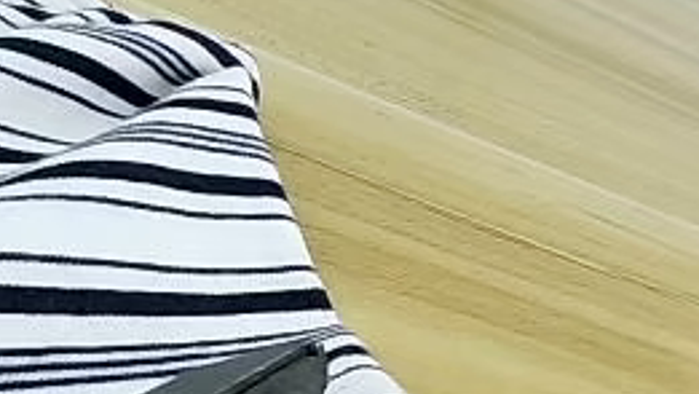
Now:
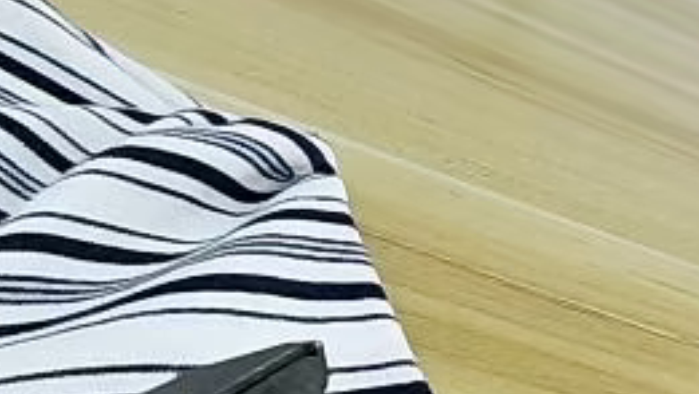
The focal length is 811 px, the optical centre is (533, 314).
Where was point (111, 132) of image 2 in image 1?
[0, 26]
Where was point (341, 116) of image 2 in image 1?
[272, 33]
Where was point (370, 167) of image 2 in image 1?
[295, 83]
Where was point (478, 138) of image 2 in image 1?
[422, 67]
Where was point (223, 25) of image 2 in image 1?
out of view
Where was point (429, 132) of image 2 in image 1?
[369, 57]
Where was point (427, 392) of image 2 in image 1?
[324, 301]
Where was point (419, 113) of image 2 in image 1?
[361, 39]
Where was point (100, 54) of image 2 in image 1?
out of view
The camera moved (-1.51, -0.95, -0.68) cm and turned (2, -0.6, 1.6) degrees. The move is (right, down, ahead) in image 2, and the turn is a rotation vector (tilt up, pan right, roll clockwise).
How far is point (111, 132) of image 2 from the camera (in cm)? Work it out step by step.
Match in image 1: (0, 26)
Lens distortion: small
Corrected for the turn = (0, 26) rotated by (-2, 0.6, -1.6) degrees = (11, 74)
Parallax in x = 11 − 111 = -100 px
Pixels from centre = 11 − 533 = -522 px
Depth = (focal length × move right − pixels from centre × move ahead) ÷ parallax = (811 × (-1.51) − (-522) × (-0.68)) ÷ (-100) = (-1224.61 − 354.96) ÷ (-100) = -1579.57 ÷ (-100) = 15.8 cm
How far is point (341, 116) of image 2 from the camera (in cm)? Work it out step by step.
Match in image 1: (272, 33)
Lens distortion: small
Corrected for the turn = (272, 33) rotated by (-2, 0.6, -1.6) degrees = (277, 72)
Parallax in x = 277 − 341 = -64 px
Pixels from centre = 277 − 533 = -256 px
Depth = (focal length × move right − pixels from centre × move ahead) ÷ parallax = (811 × (-1.51) − (-256) × (-0.68)) ÷ (-64) = (-1224.61 − 174.08) ÷ (-64) = -1398.69 ÷ (-64) = 21.9 cm
